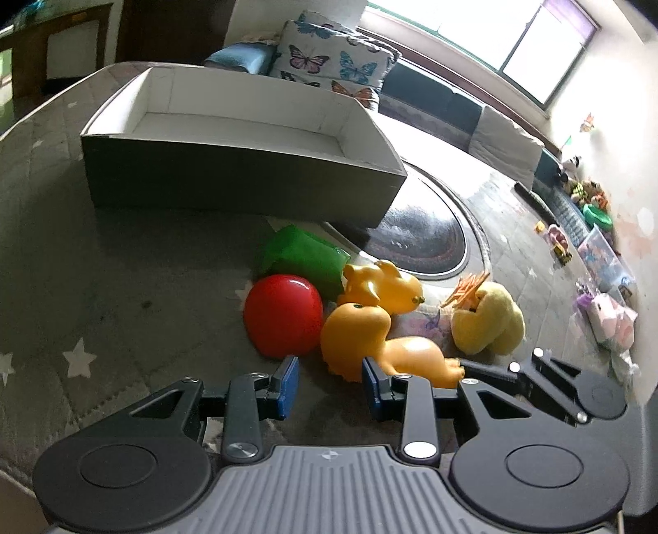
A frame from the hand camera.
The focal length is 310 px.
farthest of the spot at pixel column 344, row 426 and the spot at pixel column 265, row 181: spot at pixel column 265, row 181
proximity winner the spot at pixel column 201, row 245 vs the spot at pixel column 292, row 218: spot at pixel column 201, row 245
the spot at pixel column 156, row 199 camera range (centimetres): 22
